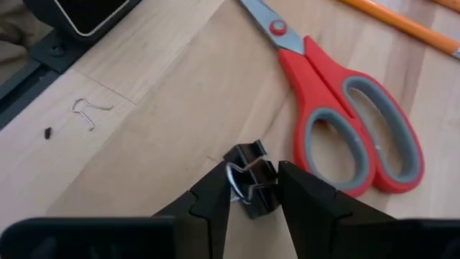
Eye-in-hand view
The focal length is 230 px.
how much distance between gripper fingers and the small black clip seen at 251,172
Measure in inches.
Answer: 0.3in.
